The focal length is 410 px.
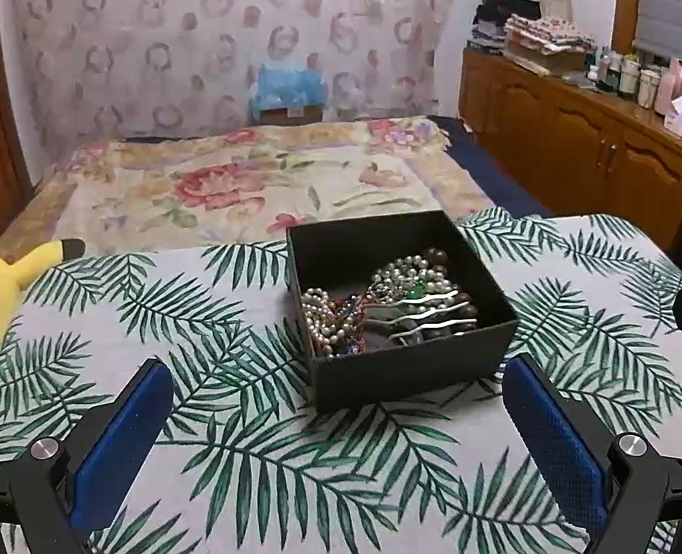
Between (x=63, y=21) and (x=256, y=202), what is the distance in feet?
5.218

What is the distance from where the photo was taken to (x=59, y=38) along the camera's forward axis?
1421 millimetres

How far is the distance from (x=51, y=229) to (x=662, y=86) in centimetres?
202.4

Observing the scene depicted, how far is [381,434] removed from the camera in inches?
9.35

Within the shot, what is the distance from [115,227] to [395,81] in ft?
5.397

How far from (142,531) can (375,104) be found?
215.9 cm

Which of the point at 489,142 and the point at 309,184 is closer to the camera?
the point at 309,184

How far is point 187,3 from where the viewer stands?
1531 mm

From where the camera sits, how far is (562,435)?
77 mm

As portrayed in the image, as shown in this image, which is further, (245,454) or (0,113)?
(0,113)

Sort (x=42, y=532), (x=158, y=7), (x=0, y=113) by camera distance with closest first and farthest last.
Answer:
(x=42, y=532)
(x=0, y=113)
(x=158, y=7)

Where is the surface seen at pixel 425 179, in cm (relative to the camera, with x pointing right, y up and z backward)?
(24.1, 27.5, -113.4)

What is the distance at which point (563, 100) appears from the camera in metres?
1.373

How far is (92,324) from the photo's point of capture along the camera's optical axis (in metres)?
0.293

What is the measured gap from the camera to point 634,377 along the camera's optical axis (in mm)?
257

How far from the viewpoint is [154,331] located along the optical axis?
0.962ft

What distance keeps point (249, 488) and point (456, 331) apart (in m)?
0.165

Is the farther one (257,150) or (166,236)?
(257,150)

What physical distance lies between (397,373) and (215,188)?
0.969 meters

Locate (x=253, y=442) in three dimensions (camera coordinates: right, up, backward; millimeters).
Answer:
(-52, -101, -231)

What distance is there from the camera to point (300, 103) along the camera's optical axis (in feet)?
6.146

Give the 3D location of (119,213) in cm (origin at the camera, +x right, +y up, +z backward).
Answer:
(-58.0, 15.6, -95.7)

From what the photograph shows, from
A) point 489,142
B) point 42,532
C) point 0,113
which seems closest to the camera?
point 42,532
